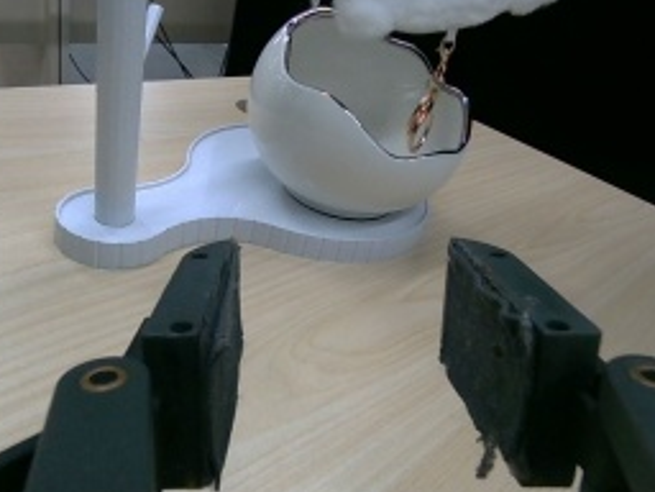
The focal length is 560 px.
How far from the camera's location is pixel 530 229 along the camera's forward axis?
429 millimetres

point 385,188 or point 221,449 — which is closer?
point 221,449

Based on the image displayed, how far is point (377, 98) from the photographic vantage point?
14.35 inches

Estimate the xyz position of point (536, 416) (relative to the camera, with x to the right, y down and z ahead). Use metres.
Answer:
(0.028, 0.023, 0.077)

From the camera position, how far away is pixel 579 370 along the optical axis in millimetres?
75

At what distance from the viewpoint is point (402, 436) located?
224 millimetres

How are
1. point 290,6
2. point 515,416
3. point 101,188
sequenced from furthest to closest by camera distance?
point 290,6
point 101,188
point 515,416

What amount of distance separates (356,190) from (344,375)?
10.7 cm

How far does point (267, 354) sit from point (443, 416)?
80mm

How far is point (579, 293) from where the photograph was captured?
1.186ft

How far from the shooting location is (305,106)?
0.284 m

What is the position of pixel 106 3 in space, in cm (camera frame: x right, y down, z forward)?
(-9.0, -9.8, 22.0)

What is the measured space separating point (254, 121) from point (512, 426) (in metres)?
0.262

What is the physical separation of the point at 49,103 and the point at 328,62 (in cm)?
22.5

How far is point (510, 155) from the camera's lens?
569 millimetres

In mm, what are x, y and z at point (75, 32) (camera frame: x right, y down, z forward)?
(-718, -609, 1538)

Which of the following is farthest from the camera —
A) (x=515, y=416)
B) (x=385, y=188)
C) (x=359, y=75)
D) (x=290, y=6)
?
(x=290, y=6)

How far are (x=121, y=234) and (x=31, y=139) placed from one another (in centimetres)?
14.5

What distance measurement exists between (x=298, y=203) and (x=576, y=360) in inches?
10.85

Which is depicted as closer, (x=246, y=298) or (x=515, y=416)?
(x=515, y=416)

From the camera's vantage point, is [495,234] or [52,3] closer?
[495,234]

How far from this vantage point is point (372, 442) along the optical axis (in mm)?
219

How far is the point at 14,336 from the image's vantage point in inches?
8.51
